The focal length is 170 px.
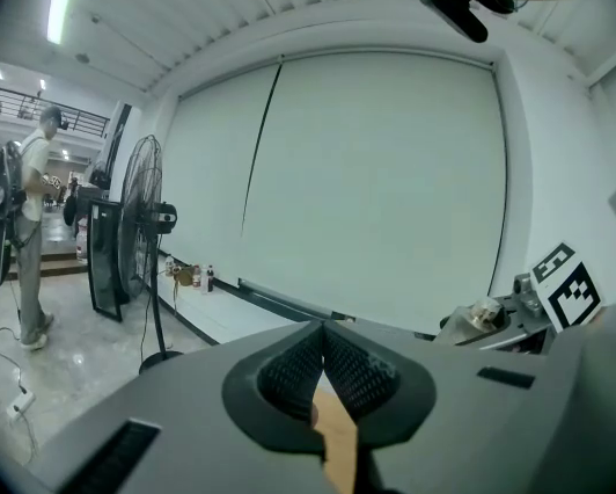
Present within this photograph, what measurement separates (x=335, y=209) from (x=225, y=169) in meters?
1.036

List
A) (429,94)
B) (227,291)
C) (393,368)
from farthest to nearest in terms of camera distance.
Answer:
(227,291) → (429,94) → (393,368)

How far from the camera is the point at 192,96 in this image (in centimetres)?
161.2

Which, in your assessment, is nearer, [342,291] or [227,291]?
[342,291]

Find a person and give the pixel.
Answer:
(31, 234)

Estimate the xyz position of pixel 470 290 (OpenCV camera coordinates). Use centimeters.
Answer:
(94.2, 26.8, 76.8)

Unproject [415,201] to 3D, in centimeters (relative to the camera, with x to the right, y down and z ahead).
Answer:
(60.1, -25.7, 86.0)

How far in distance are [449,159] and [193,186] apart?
2121 millimetres

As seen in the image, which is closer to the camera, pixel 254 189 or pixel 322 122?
pixel 322 122

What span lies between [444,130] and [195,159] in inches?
84.86

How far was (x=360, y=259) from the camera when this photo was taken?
39.12 inches

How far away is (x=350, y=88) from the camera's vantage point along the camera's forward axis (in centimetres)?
93.3

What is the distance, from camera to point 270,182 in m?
1.194

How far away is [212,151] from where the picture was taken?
1430mm

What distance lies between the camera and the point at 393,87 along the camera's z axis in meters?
0.828

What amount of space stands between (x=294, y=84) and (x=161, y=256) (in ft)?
7.761

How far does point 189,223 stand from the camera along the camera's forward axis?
1.592 meters

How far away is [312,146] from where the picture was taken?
3.485 feet
